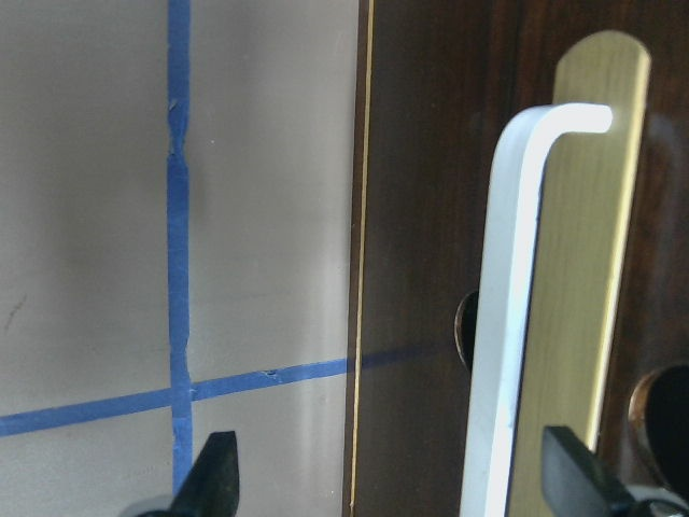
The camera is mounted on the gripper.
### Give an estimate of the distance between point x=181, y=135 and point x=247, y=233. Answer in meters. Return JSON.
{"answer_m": 0.059}

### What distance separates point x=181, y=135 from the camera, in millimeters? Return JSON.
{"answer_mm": 241}

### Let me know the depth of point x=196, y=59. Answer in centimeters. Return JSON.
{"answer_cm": 23.8}

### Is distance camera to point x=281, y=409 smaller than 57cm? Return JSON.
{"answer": true}

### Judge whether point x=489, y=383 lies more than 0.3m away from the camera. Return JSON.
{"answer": false}

